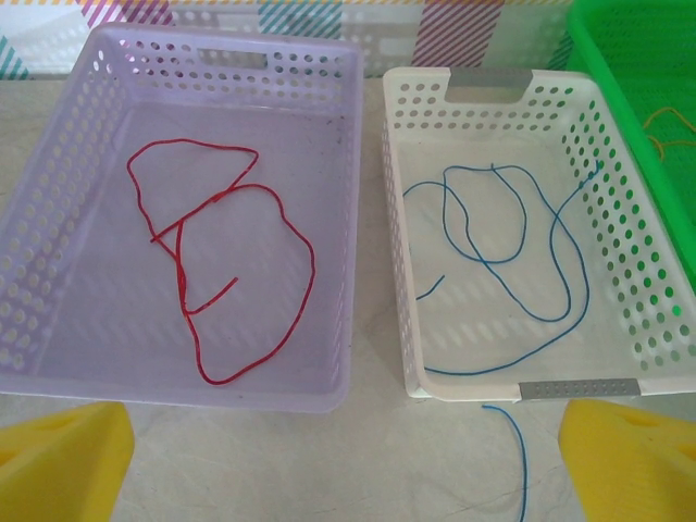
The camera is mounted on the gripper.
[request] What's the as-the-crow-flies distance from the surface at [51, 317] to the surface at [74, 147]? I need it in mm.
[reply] 146 millimetres
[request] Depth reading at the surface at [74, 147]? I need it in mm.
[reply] 366 millimetres
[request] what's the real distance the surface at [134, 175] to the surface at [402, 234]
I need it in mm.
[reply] 279 millimetres
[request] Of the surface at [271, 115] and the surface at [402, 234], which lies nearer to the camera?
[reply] the surface at [402, 234]
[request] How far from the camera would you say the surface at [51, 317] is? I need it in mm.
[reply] 345 millimetres
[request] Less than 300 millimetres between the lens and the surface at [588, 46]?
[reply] no
